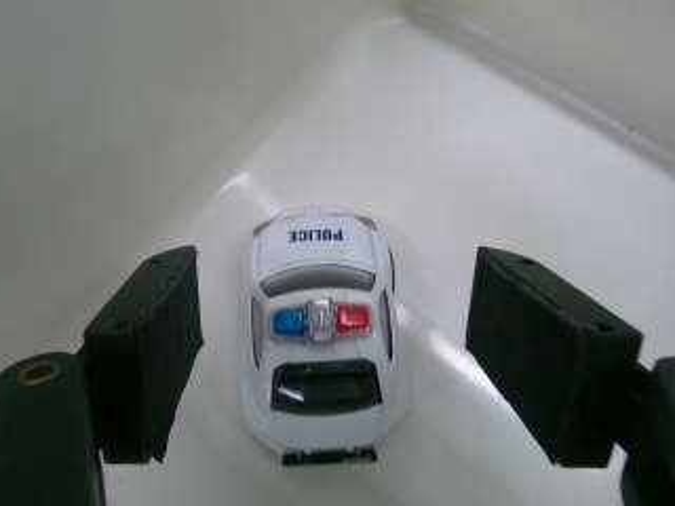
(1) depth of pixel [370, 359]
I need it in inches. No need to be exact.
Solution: Estimated at 4 inches.
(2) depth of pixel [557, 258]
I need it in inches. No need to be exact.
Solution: Estimated at 6 inches.
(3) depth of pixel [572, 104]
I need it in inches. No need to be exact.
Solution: Estimated at 6 inches.
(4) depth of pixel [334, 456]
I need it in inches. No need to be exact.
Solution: Estimated at 4 inches.
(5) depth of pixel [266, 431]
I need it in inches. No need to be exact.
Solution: Estimated at 4 inches.
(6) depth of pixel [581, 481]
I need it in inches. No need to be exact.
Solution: Estimated at 5 inches.
